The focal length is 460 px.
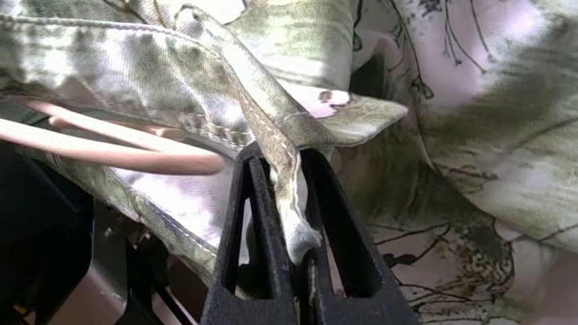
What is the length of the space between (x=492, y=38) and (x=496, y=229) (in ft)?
0.26

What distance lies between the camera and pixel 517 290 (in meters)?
0.21

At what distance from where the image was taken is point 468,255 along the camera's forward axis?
0.679ft

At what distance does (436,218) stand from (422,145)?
1.39 inches

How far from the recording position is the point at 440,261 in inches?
8.24

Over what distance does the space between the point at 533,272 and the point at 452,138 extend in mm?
72

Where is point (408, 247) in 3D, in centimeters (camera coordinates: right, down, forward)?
(5.3, 3.8, 20.9)

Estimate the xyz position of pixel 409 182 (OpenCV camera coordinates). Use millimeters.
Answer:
(51, 8, 201)

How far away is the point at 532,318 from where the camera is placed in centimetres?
23.2

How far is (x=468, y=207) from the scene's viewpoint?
0.663 ft

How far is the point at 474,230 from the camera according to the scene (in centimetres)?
20.5

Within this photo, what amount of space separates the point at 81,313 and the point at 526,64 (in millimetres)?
418

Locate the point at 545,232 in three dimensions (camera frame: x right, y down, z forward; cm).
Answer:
(10.2, 2.8, 19.3)

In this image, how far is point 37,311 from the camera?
1.529ft

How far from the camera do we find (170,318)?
43.0 centimetres

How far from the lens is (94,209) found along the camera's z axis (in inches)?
17.95
